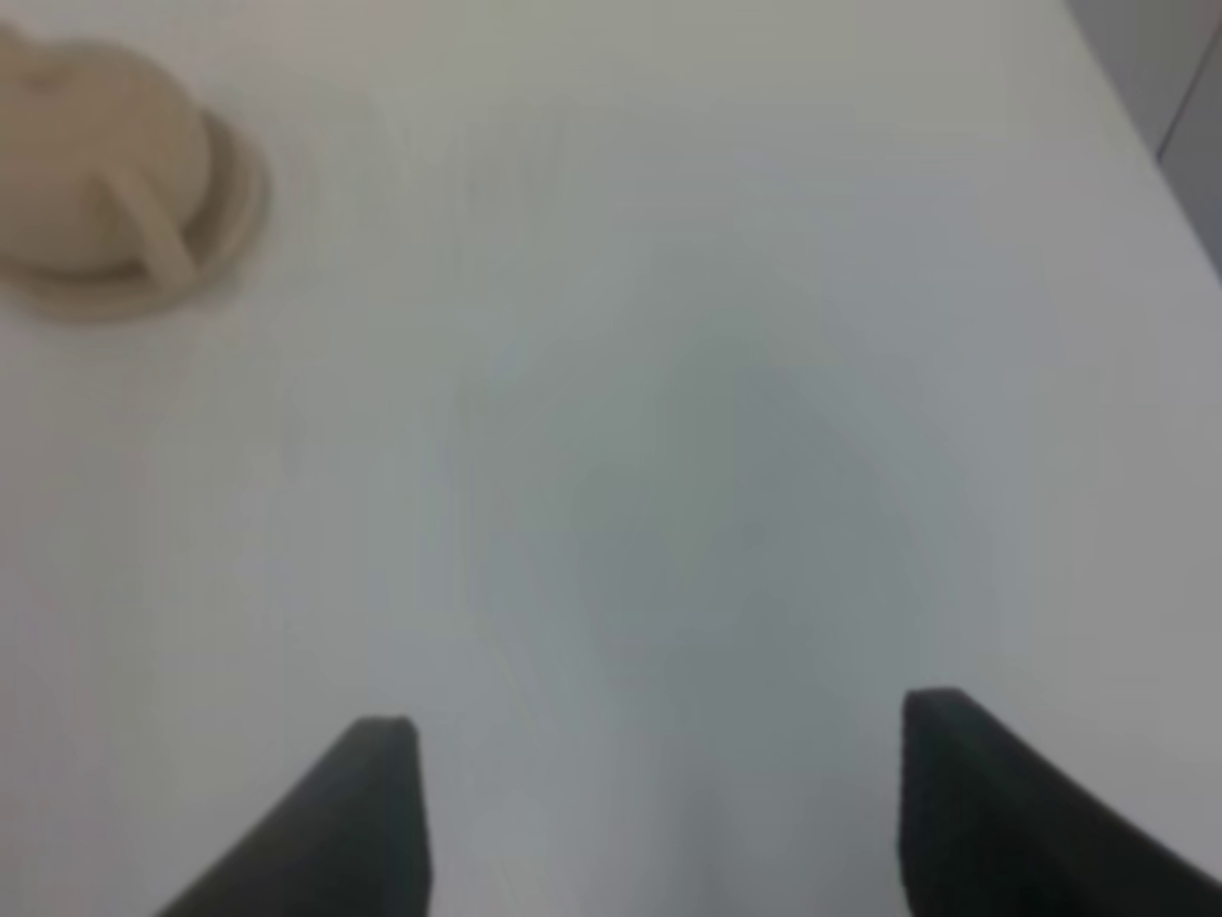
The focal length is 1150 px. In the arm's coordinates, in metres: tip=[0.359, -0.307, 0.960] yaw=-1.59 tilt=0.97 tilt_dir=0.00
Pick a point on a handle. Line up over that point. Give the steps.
Handle: at (167, 258)
Spot straight below the gripper: below the picture
Error right in the picture: about -0.168 m
Error up in the picture: about 0.255 m
Picture right, in the arm's axes = (cos(yaw), sin(yaw)) = (cos(-1.59), sin(-1.59)) = (-0.019, -1.000)
Picture up, in the arm's axes = (-sin(yaw), cos(yaw)) = (1.000, -0.019)
Move = error right * picture right + error up * picture up = -0.168 * (-0.019, -1.000) + 0.255 * (1.000, -0.019) = (0.258, 0.163) m
Goal = tip + move = (0.359, -0.307) + (0.258, 0.163) = (0.617, -0.144) m
Length of the move = sqrt(0.258^2 + 0.163^2) = 0.305 m
Already lined up (within 0.02 m)? 0.305 >= 0.02, so no
